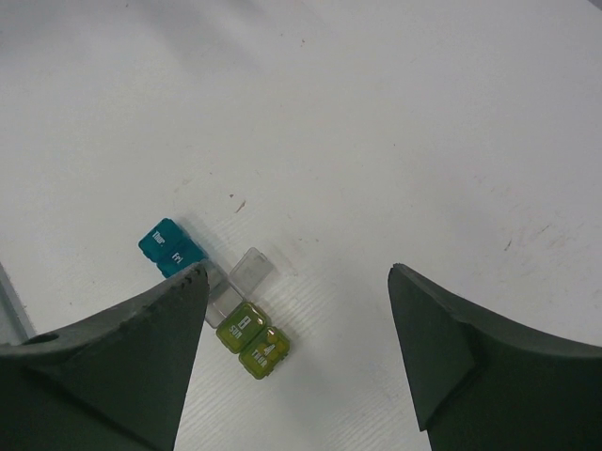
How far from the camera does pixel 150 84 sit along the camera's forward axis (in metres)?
0.43

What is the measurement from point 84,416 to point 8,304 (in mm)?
395

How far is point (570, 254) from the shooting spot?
13.50 inches

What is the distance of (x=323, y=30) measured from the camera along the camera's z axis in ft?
1.42

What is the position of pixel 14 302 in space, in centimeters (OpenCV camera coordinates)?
(-29.0, 7.5, 36.5)

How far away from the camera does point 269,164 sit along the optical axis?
38.8 cm

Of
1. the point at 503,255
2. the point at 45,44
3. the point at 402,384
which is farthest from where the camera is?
the point at 45,44

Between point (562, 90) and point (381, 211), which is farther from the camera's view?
point (562, 90)

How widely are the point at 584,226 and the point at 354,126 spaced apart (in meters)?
0.25

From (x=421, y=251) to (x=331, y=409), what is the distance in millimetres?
167

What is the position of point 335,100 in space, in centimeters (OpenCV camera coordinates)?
(3.7, -14.2, 40.6)

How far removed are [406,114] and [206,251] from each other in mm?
257

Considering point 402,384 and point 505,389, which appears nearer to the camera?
point 505,389

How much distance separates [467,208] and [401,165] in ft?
0.26

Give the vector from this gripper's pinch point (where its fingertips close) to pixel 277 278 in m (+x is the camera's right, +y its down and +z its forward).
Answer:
(-0.022, 0.031, 0.205)

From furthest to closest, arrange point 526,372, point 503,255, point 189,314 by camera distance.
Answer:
point 503,255 > point 189,314 > point 526,372

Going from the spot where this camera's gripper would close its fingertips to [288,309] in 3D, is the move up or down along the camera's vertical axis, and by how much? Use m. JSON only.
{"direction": "down", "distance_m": 0.059}

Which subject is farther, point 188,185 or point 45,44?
point 45,44

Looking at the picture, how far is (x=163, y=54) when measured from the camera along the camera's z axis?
0.44 meters

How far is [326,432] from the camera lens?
1.029 ft

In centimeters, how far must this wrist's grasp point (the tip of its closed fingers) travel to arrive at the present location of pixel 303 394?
21.7

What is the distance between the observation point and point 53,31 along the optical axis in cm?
45.9

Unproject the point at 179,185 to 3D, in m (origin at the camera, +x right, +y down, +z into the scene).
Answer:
(-0.131, -0.045, 0.388)

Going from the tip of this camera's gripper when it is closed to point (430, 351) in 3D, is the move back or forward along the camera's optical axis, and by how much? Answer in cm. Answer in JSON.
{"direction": "back", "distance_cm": 4.5}

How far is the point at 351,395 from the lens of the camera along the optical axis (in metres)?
0.32

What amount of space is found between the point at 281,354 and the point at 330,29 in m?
0.37

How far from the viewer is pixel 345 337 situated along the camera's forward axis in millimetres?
335
